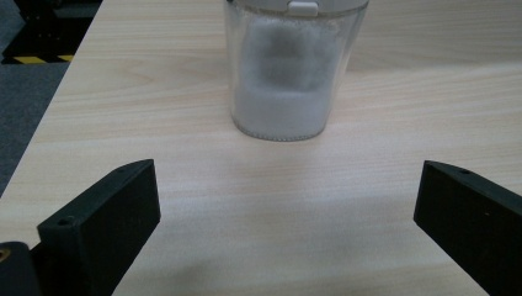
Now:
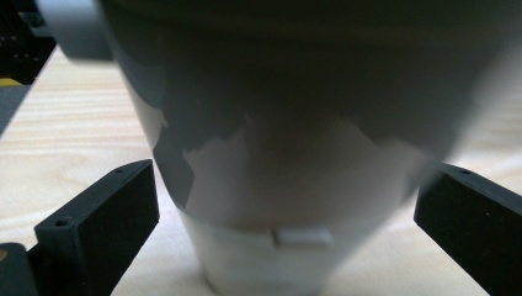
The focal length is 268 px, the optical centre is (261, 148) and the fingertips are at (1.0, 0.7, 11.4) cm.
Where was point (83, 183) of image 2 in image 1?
[143, 75]
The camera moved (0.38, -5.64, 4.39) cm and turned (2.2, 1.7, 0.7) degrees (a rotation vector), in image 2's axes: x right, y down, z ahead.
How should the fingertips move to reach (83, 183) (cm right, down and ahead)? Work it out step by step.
In image 1: (143, 75)
Lens distortion: small
With the camera's turn undone = (143, 75) rotated by (-2.2, -1.7, -0.7) degrees = (134, 87)
Parallax in y = 87 - 183 = -96 px
Pixels from centre = 87 - 148 = -61 px
Depth = (focal length * move down - pixels from centre * move ahead) / parallax = (268 * (-5.64) - (-61) * 4.39) / (-96) = (-1511.52 - (-267.79)) / (-96) = -1243.73 / (-96) = 13.0 cm
Right of the camera = (x - centre x) * depth / focal length = (83 - 261) * 13.0 / 268 = -8.6 cm
Down from the camera = (y - centre y) * depth / focal length = (183 - 148) * 13.0 / 268 = 1.7 cm
Offset = (right, down, depth) - fingertips = (-8.6, 1.7, 13.0) - (1.0, 0.7, 11.4) = (-9.6, 1.0, 1.6) cm
Is that point where the fingertips would close? no
